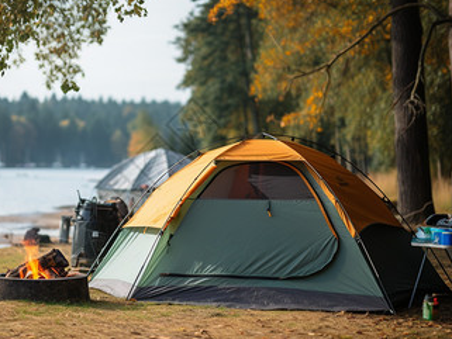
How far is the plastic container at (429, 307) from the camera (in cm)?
708.6
